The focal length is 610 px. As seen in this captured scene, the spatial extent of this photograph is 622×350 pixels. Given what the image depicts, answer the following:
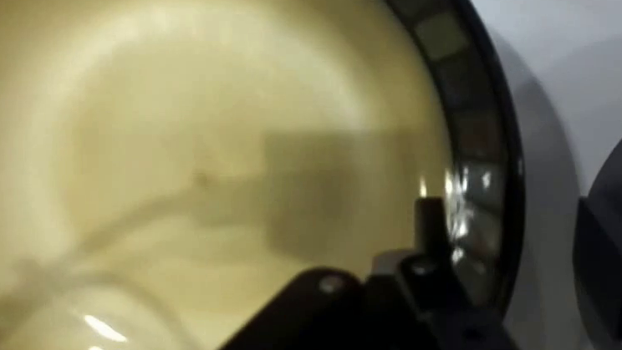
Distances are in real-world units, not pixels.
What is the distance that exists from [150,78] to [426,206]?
11.3 cm

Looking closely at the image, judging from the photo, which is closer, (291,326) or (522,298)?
(291,326)

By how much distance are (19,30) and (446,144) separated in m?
0.138

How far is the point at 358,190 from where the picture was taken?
0.218 metres

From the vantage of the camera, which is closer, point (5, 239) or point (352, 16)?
point (352, 16)

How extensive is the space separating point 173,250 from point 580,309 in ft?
0.502

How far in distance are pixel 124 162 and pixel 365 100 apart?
3.48 inches

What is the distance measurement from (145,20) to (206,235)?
0.077m

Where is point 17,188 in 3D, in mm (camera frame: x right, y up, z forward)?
(-99, -4, 226)

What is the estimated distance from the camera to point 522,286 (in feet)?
0.742

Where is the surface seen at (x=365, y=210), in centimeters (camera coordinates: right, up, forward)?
(2.0, -1.3, 21.9)

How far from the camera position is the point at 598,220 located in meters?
0.144

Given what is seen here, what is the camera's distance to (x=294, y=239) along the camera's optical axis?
22.7 centimetres

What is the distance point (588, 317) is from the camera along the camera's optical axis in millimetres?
216

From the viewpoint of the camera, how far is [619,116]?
0.211m

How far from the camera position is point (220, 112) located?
0.220 metres

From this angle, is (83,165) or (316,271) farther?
(83,165)

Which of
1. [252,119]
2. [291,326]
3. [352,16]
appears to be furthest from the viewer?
[252,119]

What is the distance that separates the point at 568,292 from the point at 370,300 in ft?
0.448

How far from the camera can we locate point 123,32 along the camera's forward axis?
0.214 meters

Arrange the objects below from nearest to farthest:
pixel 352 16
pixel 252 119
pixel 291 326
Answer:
pixel 291 326 < pixel 352 16 < pixel 252 119

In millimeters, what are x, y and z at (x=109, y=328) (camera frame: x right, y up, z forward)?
(-70, -55, 231)

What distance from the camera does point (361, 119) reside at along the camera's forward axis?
0.694 ft
